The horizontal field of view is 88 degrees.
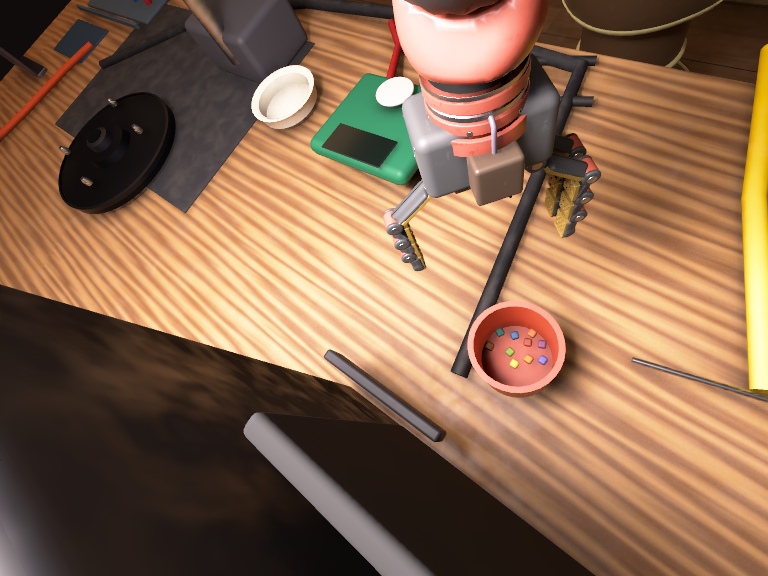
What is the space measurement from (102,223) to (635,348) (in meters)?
1.130

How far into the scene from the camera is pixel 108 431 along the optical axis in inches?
5.74

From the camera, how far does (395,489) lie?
181 millimetres

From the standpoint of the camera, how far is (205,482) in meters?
0.154

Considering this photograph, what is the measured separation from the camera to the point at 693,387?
481 mm

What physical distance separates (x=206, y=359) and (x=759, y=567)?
58.6cm

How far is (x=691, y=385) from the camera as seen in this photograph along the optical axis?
48.2 cm

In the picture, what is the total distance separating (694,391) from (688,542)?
166mm

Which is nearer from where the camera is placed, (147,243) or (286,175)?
(286,175)

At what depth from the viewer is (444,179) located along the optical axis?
27.2 centimetres

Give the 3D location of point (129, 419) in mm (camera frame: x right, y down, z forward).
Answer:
(-104, 54, 161)

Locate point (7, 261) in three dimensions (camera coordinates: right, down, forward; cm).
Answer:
(-98.5, -6.9, 103.4)

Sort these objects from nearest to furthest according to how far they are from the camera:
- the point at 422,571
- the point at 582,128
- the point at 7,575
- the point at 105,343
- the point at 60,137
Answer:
the point at 7,575
the point at 422,571
the point at 105,343
the point at 582,128
the point at 60,137

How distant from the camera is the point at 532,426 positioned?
1.710 feet

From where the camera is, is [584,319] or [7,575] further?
[584,319]

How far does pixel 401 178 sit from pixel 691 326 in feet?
1.484

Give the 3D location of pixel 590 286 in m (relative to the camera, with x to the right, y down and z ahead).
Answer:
(0.291, -0.002, 0.557)

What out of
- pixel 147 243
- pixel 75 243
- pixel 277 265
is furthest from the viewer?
pixel 75 243

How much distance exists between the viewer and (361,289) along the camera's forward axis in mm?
672

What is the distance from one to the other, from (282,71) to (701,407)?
95.6cm

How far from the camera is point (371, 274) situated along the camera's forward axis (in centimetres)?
67.6

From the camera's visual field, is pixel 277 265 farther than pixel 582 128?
Yes

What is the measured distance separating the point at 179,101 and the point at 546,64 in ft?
2.898
